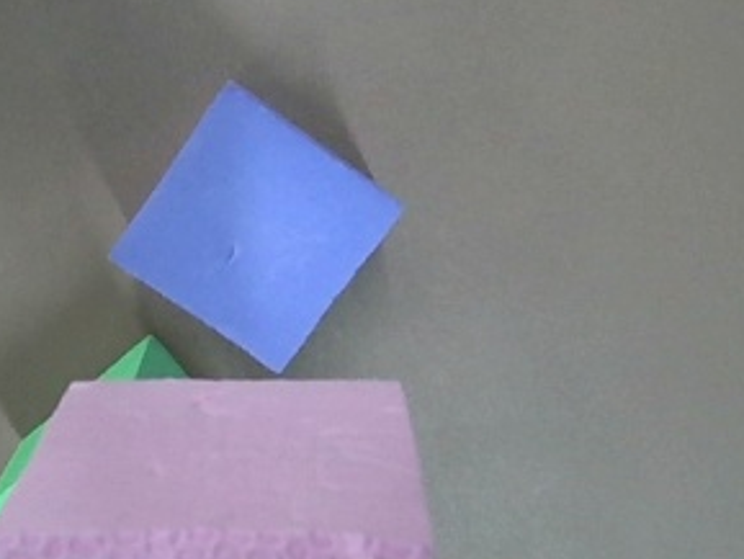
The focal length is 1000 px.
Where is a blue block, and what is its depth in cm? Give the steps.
Pixel: (256, 230)
Opposite edges: (194, 316), (317, 144)
Span in pixels = √((317 - 194)² + (316 - 144)²) = 211 px
Actual span ≈ 5.9 cm
Depth = focal length × actual span / span in pixels = 1000 × 5.9 / 211 = 28.0 cm
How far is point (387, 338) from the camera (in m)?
0.35
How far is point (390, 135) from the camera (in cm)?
33.6
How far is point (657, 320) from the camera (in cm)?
35.0
